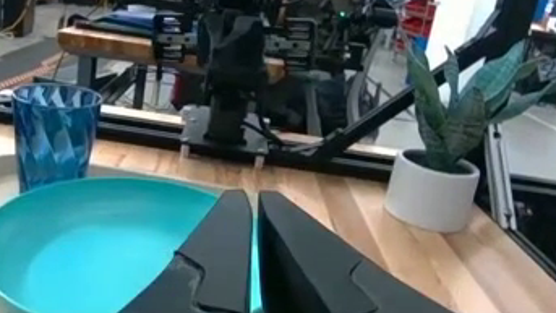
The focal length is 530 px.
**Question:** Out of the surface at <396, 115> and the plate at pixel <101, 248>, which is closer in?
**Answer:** The plate at pixel <101, 248>

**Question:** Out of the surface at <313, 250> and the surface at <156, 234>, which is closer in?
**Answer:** The surface at <313, 250>

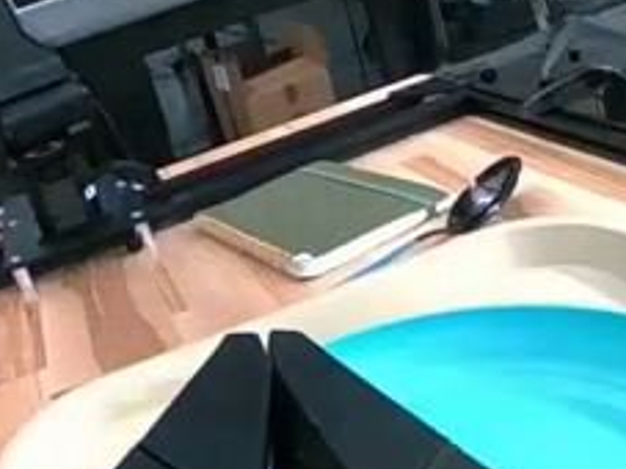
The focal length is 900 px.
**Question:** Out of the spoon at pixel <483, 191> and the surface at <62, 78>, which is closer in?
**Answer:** The spoon at pixel <483, 191>

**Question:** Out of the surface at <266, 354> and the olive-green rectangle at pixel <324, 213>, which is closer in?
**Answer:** The surface at <266, 354>

